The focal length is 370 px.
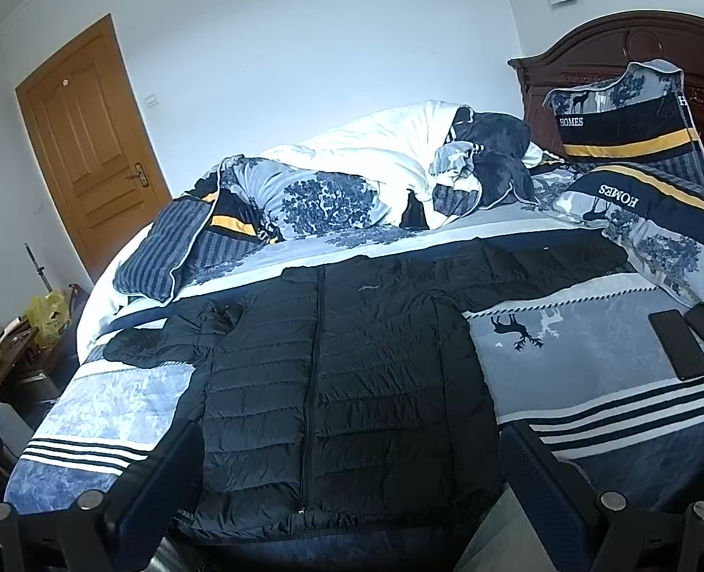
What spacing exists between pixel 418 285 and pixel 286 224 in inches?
25.31

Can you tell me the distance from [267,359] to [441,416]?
331mm

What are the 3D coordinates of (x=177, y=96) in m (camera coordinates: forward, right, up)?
(1.906, -1.072, 1.200)

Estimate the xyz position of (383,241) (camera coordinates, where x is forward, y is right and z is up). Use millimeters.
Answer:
(1062, 90, 129)

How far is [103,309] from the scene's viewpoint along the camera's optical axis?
3.830ft

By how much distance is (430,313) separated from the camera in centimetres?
64.4

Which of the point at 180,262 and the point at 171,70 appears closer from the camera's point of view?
the point at 180,262

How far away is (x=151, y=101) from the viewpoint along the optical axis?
1.894m

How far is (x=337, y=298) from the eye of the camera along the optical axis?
0.772 m

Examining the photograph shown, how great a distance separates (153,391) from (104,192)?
7.078ft

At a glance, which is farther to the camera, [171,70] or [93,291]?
[171,70]

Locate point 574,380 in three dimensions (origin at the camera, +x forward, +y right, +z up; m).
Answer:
(0.475, 0.337, -0.136)

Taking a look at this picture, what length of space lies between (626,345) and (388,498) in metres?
0.463

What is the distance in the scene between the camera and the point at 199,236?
3.953 ft

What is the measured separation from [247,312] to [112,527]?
2.630 feet

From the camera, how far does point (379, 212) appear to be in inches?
44.32

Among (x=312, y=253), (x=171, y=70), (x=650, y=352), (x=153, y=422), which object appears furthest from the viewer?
(x=171, y=70)

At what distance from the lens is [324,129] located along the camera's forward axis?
6.835ft

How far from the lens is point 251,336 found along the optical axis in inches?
28.60

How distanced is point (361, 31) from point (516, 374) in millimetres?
2084

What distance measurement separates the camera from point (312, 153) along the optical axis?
1249 millimetres

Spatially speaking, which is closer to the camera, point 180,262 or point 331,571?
point 331,571

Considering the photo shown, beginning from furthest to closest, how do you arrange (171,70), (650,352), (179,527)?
1. (171,70)
2. (650,352)
3. (179,527)
